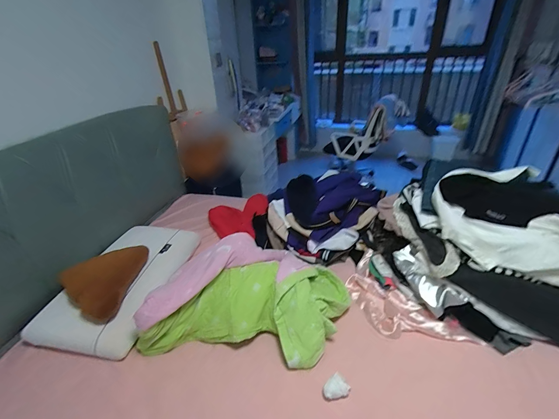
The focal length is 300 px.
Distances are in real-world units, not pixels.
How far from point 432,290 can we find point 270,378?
652mm

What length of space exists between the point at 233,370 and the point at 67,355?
0.607m

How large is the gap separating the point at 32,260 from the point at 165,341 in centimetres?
74.5

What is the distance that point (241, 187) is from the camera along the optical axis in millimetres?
2398

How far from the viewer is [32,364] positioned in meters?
1.024

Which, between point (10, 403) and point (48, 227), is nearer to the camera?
point (10, 403)

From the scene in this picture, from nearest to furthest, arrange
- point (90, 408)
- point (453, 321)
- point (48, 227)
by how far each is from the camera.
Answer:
point (90, 408), point (453, 321), point (48, 227)

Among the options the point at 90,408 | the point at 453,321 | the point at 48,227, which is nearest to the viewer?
the point at 90,408

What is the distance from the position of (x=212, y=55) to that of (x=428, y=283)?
7.066ft

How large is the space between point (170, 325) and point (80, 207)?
778mm

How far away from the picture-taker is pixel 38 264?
1278 millimetres

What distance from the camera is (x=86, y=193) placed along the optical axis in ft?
4.473

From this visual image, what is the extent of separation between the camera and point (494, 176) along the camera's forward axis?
1.182 metres

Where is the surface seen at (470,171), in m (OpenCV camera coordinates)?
(0.733, -0.147, 1.144)

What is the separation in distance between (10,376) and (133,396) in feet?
1.483

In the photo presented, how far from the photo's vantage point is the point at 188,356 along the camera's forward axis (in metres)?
1.022

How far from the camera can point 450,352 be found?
3.280 feet

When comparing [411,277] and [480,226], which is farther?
[411,277]

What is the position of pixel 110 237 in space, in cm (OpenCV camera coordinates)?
(-90.4, 15.1, 156.4)

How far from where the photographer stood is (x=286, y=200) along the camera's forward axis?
149.1cm

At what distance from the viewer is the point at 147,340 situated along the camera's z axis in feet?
3.226

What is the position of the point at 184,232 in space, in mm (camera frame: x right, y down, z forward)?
(-484, 117, 1496)

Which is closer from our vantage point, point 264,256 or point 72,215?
point 264,256
